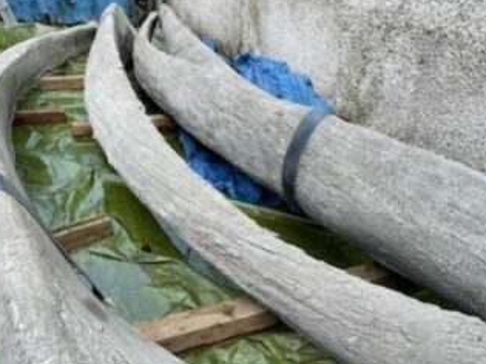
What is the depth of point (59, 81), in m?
3.518
